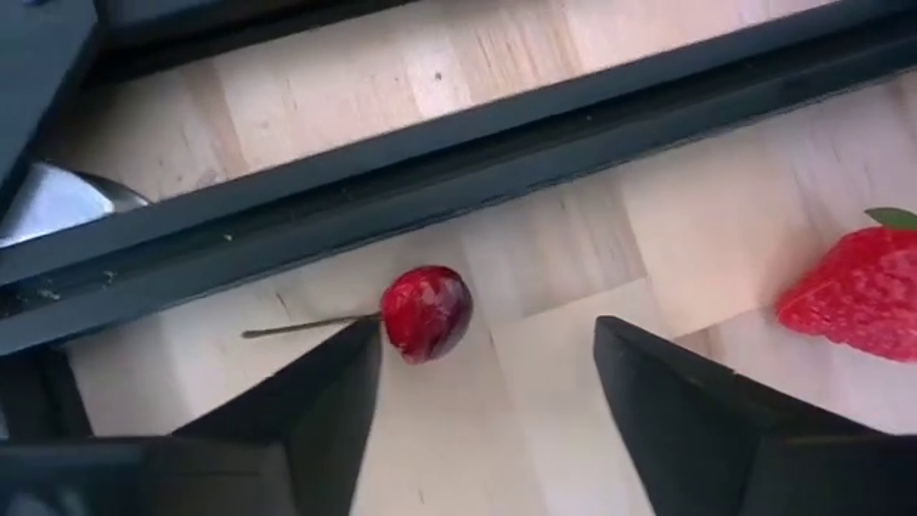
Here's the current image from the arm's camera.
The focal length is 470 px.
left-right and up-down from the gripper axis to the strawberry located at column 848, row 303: right 8.1 cm and up 0.8 cm
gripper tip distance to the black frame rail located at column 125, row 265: 8.1 cm
